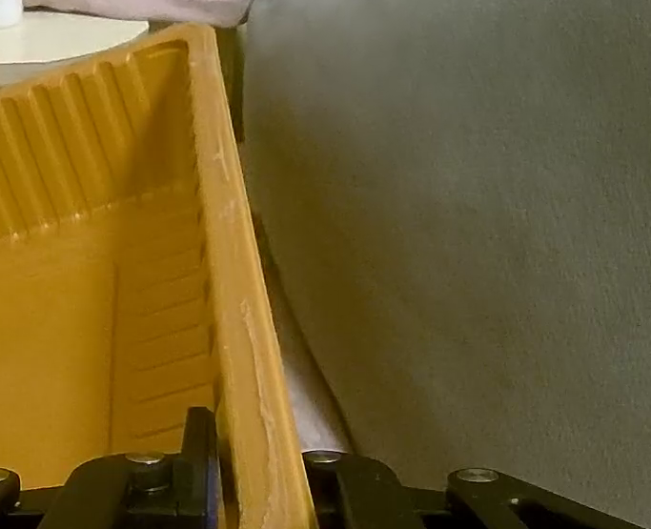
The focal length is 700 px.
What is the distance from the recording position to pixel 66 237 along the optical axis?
0.271 meters

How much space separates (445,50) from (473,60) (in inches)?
0.53

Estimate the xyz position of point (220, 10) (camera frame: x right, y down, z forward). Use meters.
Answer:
(-0.055, -0.139, 0.373)

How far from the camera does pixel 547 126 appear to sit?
0.204 m

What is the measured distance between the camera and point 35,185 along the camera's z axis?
26.8cm

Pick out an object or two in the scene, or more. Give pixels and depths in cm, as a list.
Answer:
- orange tray (258, 357): 12.5 cm

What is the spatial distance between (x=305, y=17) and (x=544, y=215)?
162 millimetres

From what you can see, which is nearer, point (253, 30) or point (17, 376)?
point (17, 376)

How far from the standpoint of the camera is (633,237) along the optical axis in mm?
184

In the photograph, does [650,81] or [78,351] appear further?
[78,351]

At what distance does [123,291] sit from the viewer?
23.8cm

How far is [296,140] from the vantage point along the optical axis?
28.6 centimetres

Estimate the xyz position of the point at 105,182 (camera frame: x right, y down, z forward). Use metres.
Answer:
(-0.086, -0.032, 0.273)

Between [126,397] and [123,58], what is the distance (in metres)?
0.127

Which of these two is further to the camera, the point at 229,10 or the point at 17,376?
the point at 229,10

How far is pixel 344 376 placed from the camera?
0.863ft

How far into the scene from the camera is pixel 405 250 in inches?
9.27

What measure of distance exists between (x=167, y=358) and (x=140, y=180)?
94 millimetres
